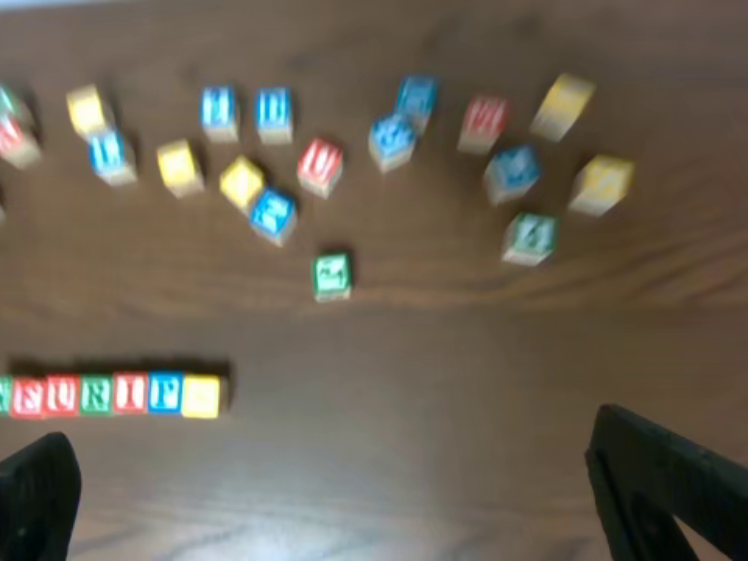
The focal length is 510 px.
- Give your best guess for how wide the yellow cube located at (240, 176) is.
- about 37 mm
- What depth would a depth sensor at the camera report for the yellow cube located at (240, 176)?
- about 446 mm
- camera to the red-faced cube located at (130, 381) distance pls
- about 421 mm
- What does the green-faced cube located at (532, 232) measure across?
- about 38 mm
- distance the red-faced cube located at (130, 381) and the yellow cube located at (240, 176)
- about 198 mm
